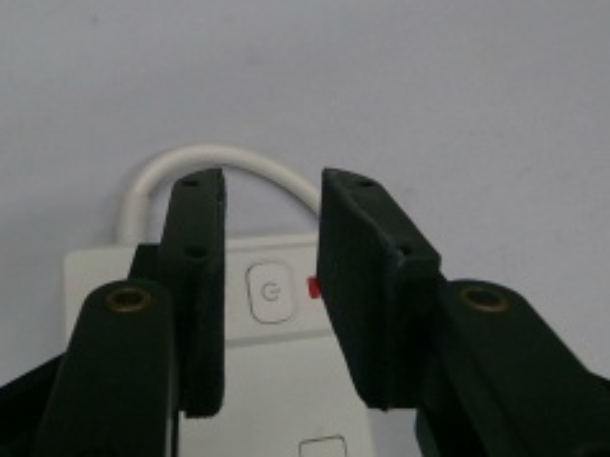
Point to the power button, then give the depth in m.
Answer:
[271,292], 0.165 m

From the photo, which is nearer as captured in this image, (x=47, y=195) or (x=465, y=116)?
(x=47, y=195)

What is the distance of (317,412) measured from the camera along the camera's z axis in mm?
161

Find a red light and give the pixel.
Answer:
(312, 287)

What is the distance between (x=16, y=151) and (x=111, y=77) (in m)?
0.044

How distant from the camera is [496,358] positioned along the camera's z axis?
0.069 meters

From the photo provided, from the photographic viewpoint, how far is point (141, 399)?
5.8 cm

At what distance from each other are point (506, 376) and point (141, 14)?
7.73 inches

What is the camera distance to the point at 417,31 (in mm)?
246

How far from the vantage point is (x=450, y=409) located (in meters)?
0.078

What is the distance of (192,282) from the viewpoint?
0.264ft

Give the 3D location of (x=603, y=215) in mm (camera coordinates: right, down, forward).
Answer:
(123, -6, 247)

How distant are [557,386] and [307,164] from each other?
0.505ft

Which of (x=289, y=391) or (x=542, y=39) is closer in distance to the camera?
(x=289, y=391)

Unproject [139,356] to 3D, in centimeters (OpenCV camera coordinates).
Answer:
(-2.0, 1.5, 6.4)

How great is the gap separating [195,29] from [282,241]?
100mm

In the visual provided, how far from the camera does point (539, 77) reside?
259 millimetres

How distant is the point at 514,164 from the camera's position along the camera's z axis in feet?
0.788
